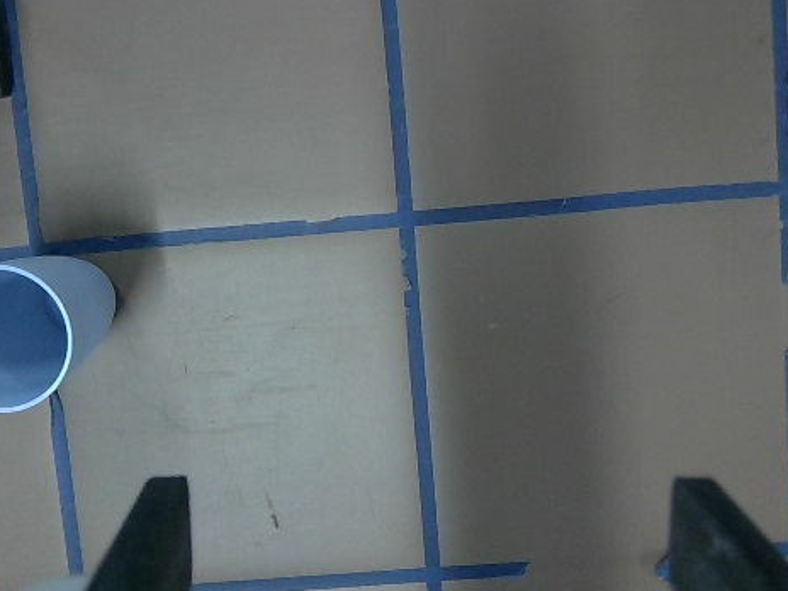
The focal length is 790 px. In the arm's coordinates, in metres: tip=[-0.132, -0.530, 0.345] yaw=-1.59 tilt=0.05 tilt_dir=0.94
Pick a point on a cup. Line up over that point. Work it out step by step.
Cup: pixel (12, 325)
Where the gripper would land: (403, 259)
Offset right in the picture ~ -0.244 m
Offset up in the picture ~ -0.036 m
Picture right, in the arm's axes = (cos(yaw), sin(yaw)) = (cos(-1.59), sin(-1.59)) = (-0.019, -1.000)
Picture up, in the arm's axes = (-sin(yaw), cos(yaw)) = (1.000, -0.019)
Move = offset right * picture right + offset up * picture up = -0.244 * (-0.019, -1.000) + (-0.036) * (1.000, -0.019) = (-0.031, 0.245) m
Goal = tip + move = (-0.132, -0.530) + (-0.031, 0.245) = (-0.163, -0.285) m
Distance to move = sqrt((-0.031)**2 + 0.245**2) = 0.247 m
Lined up already (within 0.02 m)? 0.247 >= 0.02, so no
